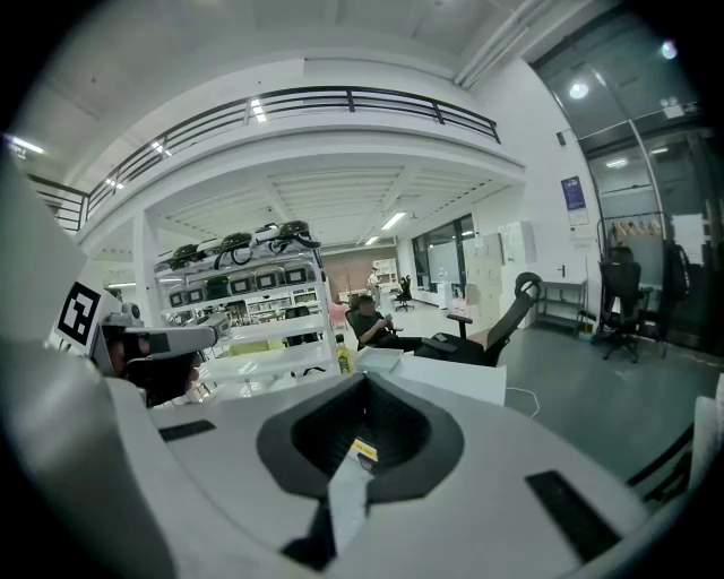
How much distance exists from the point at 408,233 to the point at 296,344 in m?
5.164

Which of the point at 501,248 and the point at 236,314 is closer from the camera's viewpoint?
the point at 501,248

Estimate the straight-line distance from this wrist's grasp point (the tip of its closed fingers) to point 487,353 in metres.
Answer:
1.160

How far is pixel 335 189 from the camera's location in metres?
2.552

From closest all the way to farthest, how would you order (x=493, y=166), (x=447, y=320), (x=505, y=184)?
(x=493, y=166)
(x=505, y=184)
(x=447, y=320)

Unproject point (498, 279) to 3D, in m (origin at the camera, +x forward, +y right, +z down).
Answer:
(2.546, 2.286, -0.195)

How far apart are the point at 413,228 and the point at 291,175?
454.8 centimetres

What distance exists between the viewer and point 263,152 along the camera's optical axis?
47.50 inches

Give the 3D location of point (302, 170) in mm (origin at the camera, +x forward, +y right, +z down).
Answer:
(1867, -834, -1569)

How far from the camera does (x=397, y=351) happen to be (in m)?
0.787

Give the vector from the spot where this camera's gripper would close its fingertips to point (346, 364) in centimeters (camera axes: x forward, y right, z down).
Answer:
(53.3, -7.3, 23.8)

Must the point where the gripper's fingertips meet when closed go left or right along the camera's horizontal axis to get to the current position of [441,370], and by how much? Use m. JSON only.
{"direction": "right", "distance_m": 0.302}

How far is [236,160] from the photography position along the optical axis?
116.0 cm

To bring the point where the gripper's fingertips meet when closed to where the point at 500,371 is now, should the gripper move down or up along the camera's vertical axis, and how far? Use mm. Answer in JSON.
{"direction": "down", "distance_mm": 238}

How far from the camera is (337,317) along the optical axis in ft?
15.516

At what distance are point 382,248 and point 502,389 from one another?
617.8 cm

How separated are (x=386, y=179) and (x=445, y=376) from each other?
2.833m

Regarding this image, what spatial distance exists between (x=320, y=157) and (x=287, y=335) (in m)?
1.743

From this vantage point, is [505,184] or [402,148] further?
[505,184]

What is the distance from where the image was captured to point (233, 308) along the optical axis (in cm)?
609.0

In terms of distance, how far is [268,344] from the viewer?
7.208 ft

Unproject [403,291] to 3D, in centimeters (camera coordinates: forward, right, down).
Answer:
(541.4, 116.8, 0.6)

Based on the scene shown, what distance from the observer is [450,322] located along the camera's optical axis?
3.628m

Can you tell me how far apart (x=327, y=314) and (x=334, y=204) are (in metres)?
2.463

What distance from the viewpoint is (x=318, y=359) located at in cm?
166.8

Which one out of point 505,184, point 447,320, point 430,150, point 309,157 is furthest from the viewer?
point 447,320

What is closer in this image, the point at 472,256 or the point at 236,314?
the point at 472,256
